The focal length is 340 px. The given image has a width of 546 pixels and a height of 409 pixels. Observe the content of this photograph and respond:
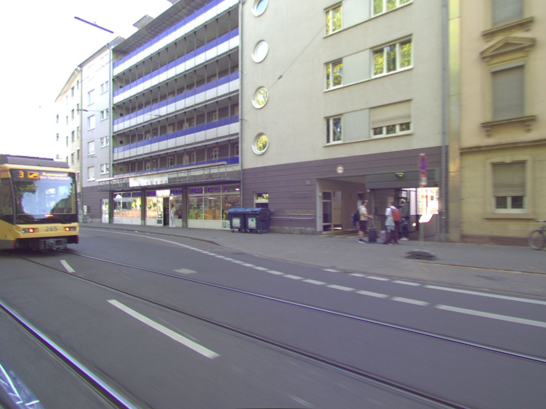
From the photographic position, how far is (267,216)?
19379mm

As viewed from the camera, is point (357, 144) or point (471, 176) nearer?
point (471, 176)

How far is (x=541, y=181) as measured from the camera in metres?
11.6

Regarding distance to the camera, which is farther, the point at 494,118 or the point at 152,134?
the point at 152,134

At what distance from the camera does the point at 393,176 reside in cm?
1503

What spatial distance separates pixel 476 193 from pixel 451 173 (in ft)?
3.80

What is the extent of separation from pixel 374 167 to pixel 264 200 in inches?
282

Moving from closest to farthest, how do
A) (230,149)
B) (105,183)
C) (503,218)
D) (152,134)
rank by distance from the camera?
(503,218) → (230,149) → (152,134) → (105,183)

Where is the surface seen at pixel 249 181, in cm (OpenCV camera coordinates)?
(-146, -136, 2103)

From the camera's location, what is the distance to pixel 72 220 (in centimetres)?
1173

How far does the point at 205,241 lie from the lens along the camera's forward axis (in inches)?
643

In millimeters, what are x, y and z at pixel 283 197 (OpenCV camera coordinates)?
(619, -367, 19233)

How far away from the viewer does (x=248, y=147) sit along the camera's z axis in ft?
69.3

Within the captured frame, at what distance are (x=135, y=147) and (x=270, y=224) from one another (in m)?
17.7

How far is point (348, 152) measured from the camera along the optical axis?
54.2ft

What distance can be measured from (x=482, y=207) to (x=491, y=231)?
922 mm

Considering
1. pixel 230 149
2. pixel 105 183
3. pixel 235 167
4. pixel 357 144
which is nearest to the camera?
pixel 357 144

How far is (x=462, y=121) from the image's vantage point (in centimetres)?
1327

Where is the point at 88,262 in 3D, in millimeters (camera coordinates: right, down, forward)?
(-5213, 1598, 9675)

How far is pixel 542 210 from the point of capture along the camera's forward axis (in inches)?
458

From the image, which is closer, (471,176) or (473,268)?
(473,268)

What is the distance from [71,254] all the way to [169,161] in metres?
20.3

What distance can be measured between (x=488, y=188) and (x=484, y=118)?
2.57 m
